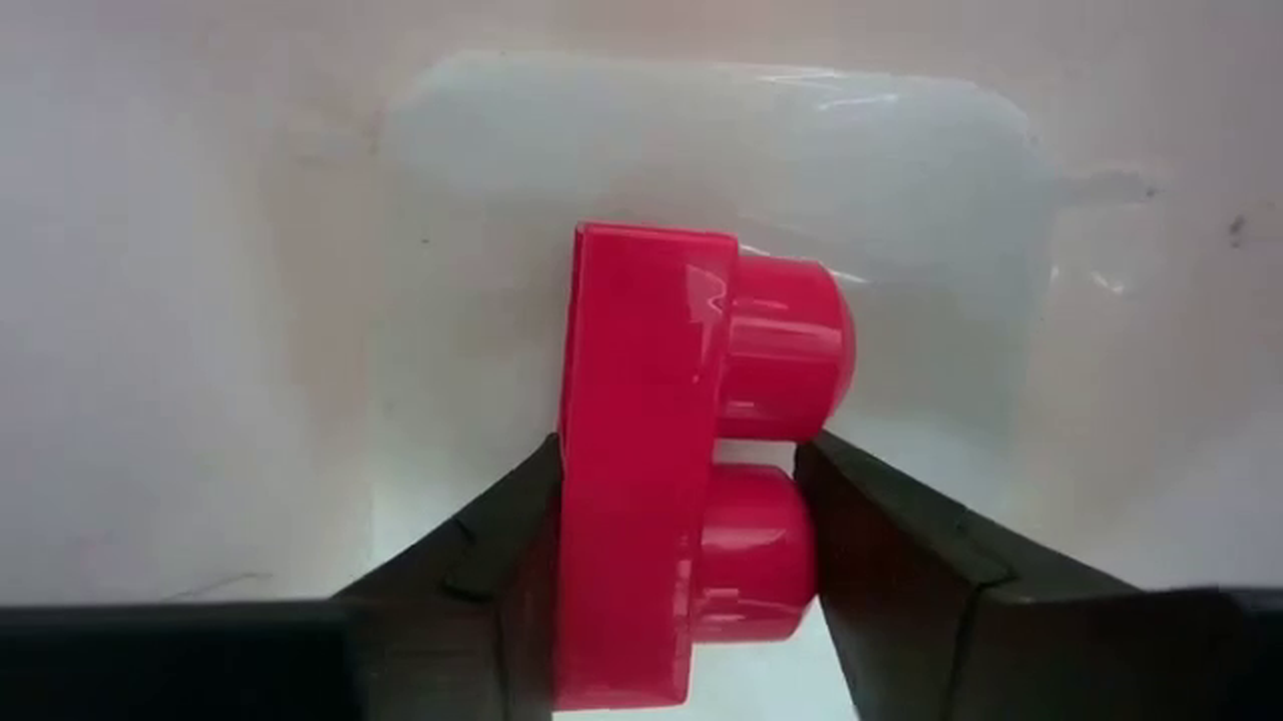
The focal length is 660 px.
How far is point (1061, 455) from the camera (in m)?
0.131
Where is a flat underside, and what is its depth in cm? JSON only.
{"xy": [584, 471], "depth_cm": 8.3}
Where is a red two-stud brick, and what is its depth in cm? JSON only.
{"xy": [682, 403], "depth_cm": 8.4}
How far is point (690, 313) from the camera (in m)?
0.083
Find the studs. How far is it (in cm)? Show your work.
Position in the image: (772, 541)
Endpoints: (750, 642), (759, 466)
Span in the image = √((759 − 750)² + (642 − 466)²) = 176 px
Real span ≈ 2.5 cm
Depth = focal length × real span / span in the image = 660 × 2.5 / 176 = 9.4 cm
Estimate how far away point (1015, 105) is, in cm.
11.8
